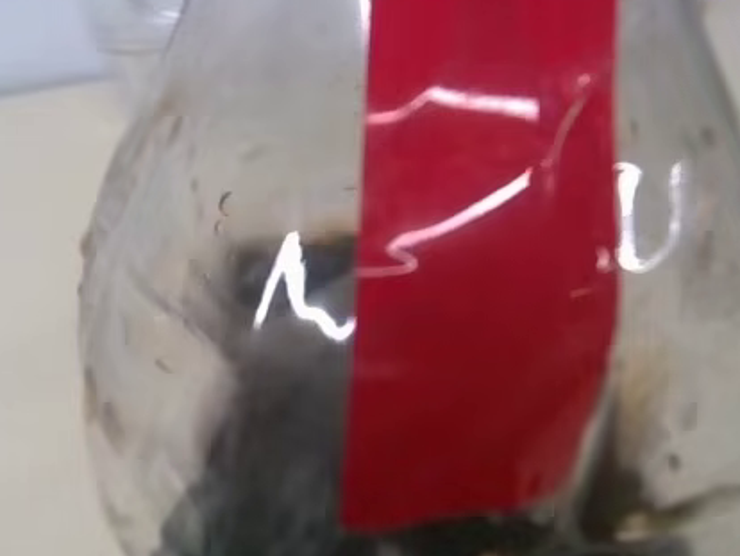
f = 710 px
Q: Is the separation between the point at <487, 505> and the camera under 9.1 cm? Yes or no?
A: No
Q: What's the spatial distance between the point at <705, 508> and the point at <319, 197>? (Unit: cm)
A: Around 10.5 cm
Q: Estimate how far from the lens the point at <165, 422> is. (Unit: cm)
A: Around 13.6 cm
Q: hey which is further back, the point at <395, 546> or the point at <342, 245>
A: The point at <342, 245>
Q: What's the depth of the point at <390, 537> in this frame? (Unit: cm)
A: Around 7.0 cm
